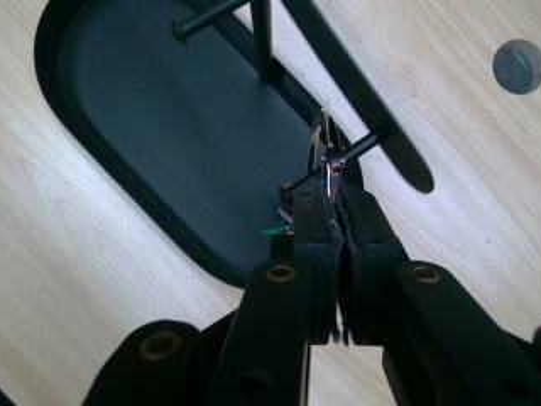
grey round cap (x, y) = 519,65
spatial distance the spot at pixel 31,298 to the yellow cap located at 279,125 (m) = No yellow cap in view
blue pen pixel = No blue pen in view
